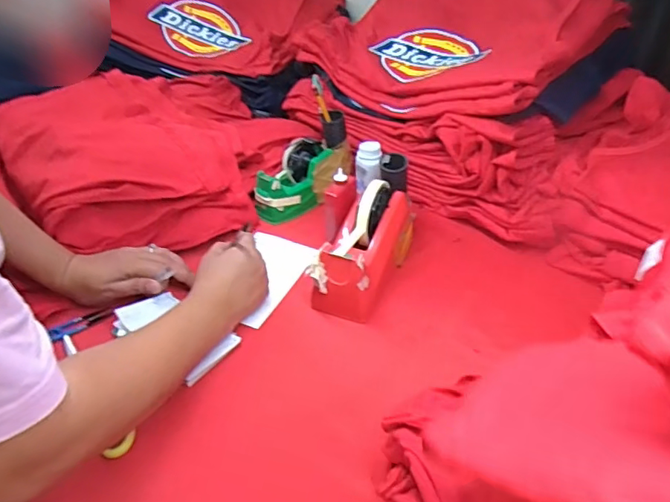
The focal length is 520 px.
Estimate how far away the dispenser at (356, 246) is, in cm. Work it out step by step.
Opposite edges: (400, 191), (326, 314)
Real span: about 18.7 cm
Span in pixels = sqrt((400 - 326)^2 + (314 - 191)^2) = 144 px
Depth = focal length * real span / span in pixels = 520 * 18.7 / 144 = 67.5 cm
